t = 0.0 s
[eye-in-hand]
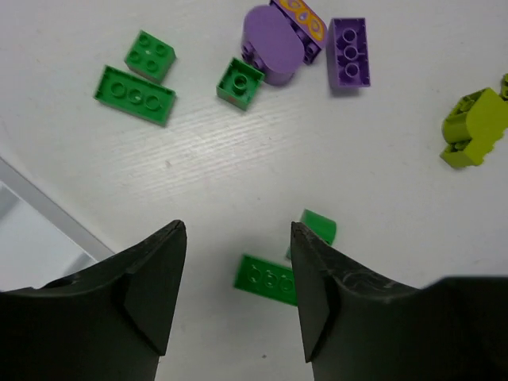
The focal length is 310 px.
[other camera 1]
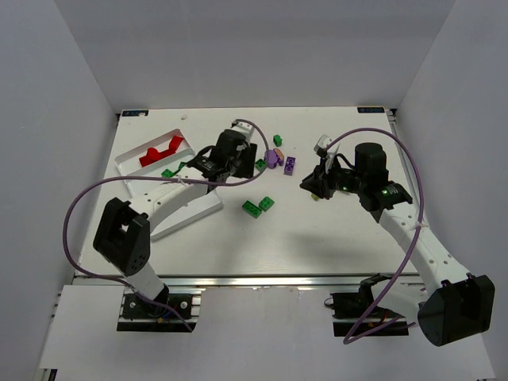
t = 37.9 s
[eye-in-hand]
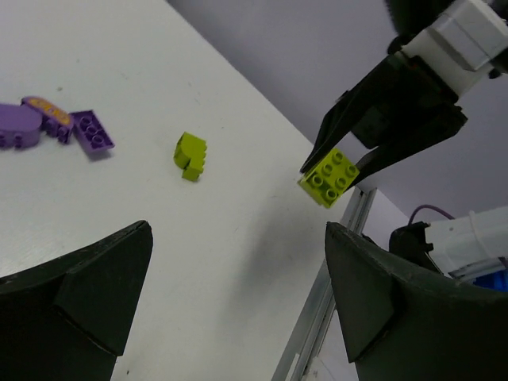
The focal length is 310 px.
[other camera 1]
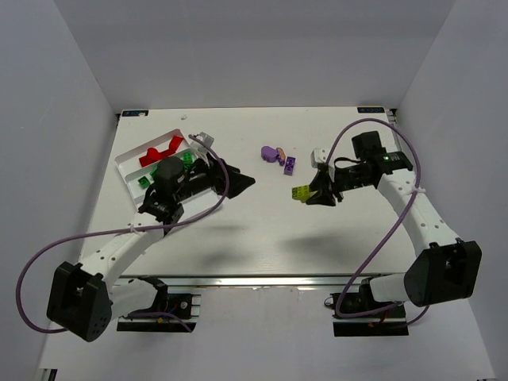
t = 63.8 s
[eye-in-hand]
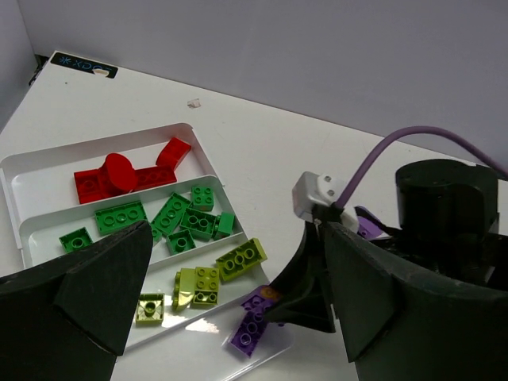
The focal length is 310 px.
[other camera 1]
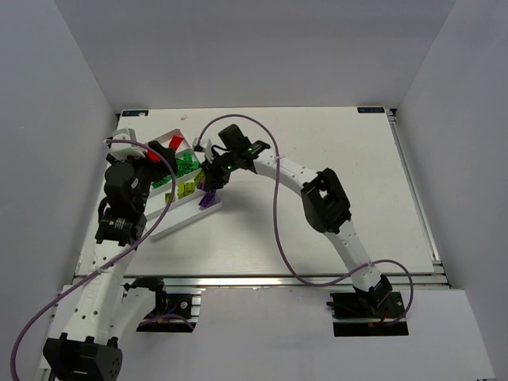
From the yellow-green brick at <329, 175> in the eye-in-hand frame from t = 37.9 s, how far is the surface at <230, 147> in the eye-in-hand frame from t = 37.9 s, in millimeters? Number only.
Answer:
328
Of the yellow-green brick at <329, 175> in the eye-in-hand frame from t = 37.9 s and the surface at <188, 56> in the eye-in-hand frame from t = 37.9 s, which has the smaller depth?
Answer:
yellow-green brick at <329, 175> in the eye-in-hand frame from t = 37.9 s
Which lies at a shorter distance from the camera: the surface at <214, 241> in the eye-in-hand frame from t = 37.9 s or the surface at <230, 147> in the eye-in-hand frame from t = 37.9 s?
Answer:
surface at <214, 241> in the eye-in-hand frame from t = 37.9 s
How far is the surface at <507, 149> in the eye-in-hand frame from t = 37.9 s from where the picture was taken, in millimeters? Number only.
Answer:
620
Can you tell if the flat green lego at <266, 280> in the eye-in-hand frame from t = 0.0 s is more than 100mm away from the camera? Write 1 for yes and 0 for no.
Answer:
1
